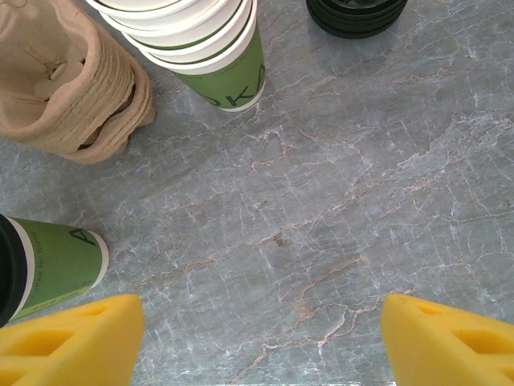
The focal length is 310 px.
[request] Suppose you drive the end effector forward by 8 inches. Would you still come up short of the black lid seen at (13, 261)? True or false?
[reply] False
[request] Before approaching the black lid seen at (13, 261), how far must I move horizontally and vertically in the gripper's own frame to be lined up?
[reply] Left: 16 centimetres / down: 6 centimetres
